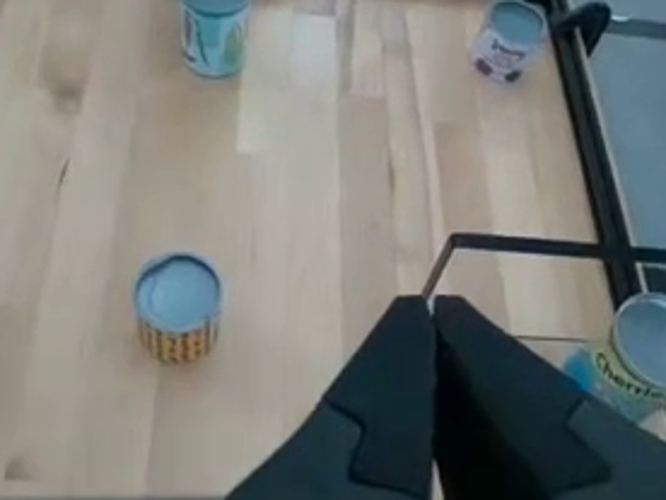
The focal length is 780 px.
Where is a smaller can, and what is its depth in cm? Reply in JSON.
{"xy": [182, 281], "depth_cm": 57.5}
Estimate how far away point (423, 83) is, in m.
0.798
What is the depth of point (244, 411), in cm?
58.1
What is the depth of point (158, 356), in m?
0.591
